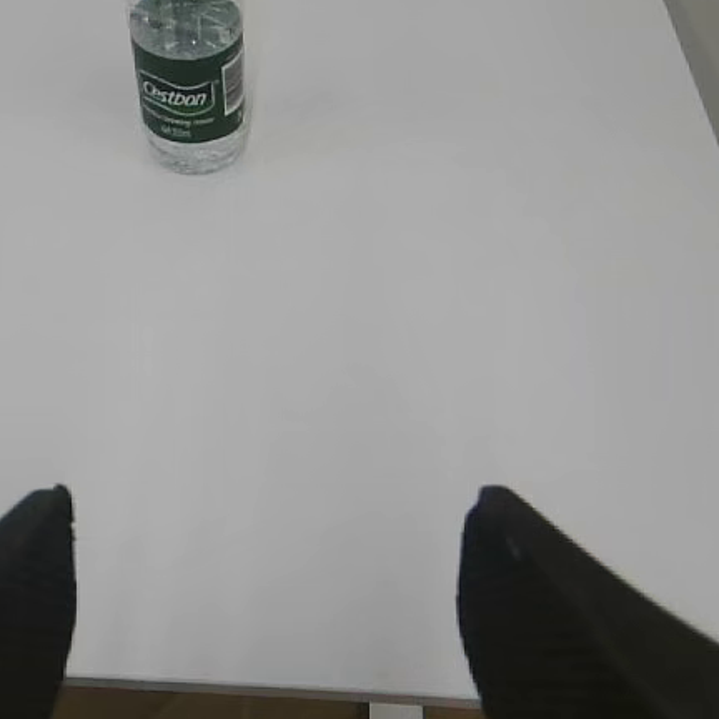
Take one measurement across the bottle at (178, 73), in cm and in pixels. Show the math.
Physical size ~ 5.4 cm
Endpoints: (137, 75), (243, 70)
Size in pixels = sqrt((243 - 137)**2 + (75 - 70)**2) = 106 px
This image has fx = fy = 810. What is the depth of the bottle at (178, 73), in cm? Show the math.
Depth = focal length * physical size / size in pixels = 810 * 5.4 / 106 = 41.3 cm
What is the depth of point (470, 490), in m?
0.354
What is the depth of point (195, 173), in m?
0.458
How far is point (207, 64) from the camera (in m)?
0.396
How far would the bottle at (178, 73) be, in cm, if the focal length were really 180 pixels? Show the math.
Depth = focal length * physical size / size in pixels = 180 * 5.4 / 106 = 9.2 cm
